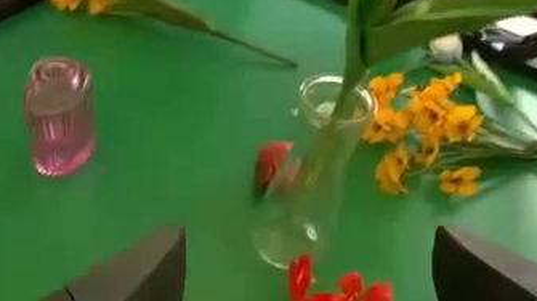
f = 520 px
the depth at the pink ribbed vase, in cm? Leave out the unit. 39.0
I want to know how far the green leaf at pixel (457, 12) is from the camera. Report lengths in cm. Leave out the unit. 17.3
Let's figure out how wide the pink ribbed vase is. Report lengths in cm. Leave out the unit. 4.8
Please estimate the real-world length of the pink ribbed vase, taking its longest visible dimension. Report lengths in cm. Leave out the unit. 9.4
